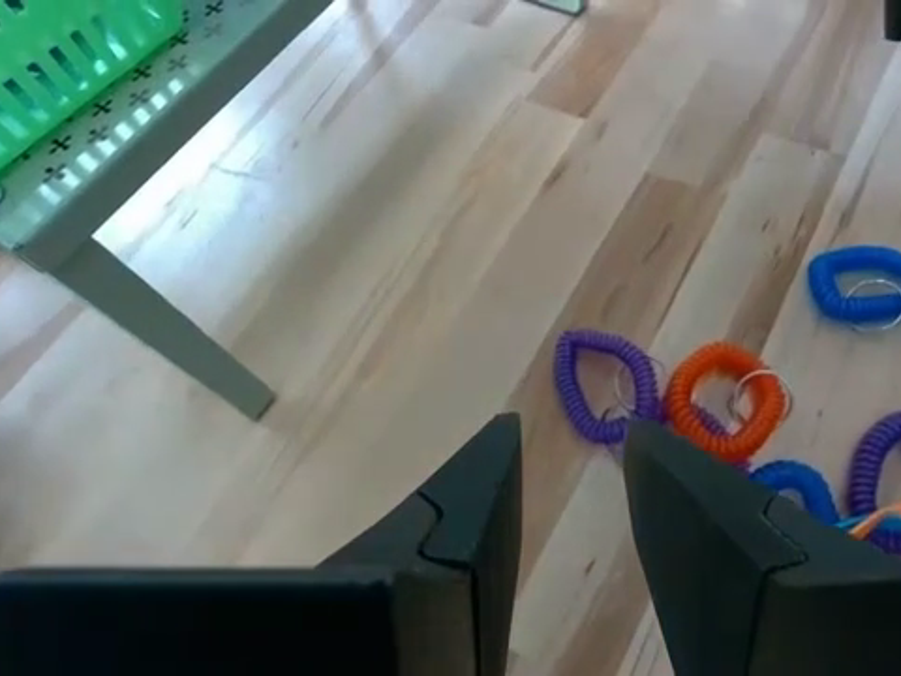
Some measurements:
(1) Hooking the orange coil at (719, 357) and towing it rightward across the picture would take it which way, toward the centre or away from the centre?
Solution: away from the centre
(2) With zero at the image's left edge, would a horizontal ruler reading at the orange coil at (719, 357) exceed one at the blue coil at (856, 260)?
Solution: no
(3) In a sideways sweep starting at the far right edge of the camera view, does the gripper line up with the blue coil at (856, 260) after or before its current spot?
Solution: before
